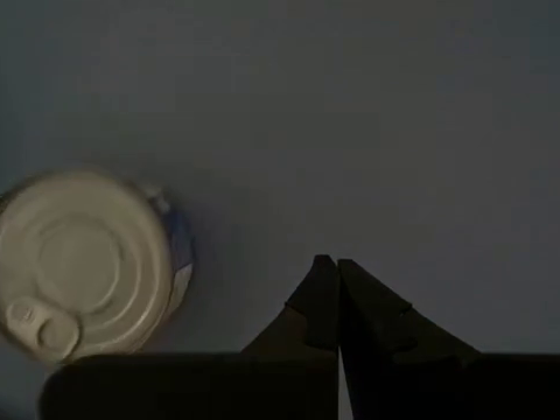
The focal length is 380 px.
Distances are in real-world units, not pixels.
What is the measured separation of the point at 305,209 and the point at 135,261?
0.263ft

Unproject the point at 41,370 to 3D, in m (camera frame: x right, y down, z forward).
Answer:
(-0.124, 0.084, 0.205)

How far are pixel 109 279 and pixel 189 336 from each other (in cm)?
5.4

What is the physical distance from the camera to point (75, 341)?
0.170 metres

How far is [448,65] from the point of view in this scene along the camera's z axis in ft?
0.579

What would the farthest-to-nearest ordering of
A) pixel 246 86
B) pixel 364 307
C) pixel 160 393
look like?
pixel 246 86 > pixel 364 307 > pixel 160 393

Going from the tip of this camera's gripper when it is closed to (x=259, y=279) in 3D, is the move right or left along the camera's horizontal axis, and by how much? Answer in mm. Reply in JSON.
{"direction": "left", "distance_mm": 28}

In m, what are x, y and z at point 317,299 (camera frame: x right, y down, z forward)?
(0.008, 0.018, 0.078)

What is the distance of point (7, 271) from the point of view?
0.169 metres

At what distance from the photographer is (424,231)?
0.599 ft

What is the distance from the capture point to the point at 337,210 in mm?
186

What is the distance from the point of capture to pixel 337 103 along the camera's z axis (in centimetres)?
18.2

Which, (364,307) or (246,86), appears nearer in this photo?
(364,307)

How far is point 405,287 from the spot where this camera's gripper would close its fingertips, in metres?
0.091

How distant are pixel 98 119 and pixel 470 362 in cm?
20.0

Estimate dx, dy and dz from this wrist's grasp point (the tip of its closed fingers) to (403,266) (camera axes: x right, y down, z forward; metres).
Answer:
(0.043, 0.008, 0.076)

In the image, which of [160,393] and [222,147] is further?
[222,147]

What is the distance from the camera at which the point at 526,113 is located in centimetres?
17.4

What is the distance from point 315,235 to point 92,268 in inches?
3.95

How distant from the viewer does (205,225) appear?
0.192 metres

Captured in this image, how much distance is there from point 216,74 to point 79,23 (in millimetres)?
71

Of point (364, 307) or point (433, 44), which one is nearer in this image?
point (364, 307)

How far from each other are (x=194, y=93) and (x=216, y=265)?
0.085m

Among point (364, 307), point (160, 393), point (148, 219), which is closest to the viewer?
point (160, 393)

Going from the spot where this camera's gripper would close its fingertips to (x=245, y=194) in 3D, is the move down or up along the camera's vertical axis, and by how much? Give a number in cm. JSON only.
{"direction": "up", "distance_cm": 2.8}

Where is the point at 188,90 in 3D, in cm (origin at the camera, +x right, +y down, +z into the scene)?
(-4.4, -5.8, 18.9)

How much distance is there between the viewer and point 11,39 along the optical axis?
0.639 ft
